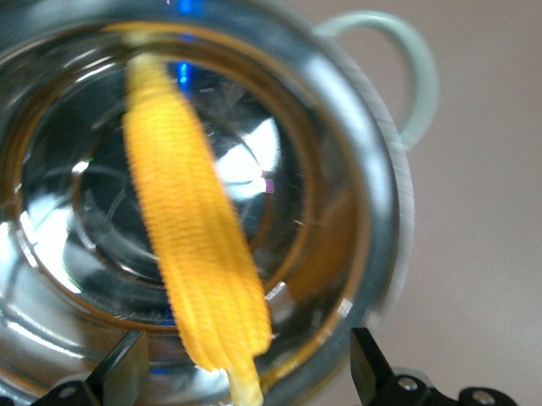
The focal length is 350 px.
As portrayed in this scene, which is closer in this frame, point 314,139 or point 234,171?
point 314,139

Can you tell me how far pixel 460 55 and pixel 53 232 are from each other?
0.347 m

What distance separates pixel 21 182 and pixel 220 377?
0.614ft

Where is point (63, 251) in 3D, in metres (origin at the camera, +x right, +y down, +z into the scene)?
(-0.153, 0.036, 0.253)

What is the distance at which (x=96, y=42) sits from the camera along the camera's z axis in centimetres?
19.8

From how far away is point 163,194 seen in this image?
0.186 m

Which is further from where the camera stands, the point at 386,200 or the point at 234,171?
the point at 234,171

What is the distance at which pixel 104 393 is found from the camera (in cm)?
11.2

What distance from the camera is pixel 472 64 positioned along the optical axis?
0.943ft

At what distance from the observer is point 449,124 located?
301 millimetres

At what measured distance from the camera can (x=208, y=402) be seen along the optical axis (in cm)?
21.2

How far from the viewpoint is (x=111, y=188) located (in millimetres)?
249

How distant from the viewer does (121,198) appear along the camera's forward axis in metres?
0.252

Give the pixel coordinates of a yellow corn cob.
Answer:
(195, 233)

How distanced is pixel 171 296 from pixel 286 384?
89 mm

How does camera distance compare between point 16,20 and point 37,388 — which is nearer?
point 16,20

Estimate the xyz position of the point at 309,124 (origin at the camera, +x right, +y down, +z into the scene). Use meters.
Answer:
(0.025, -0.052, 0.227)

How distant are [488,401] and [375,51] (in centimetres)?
24.8
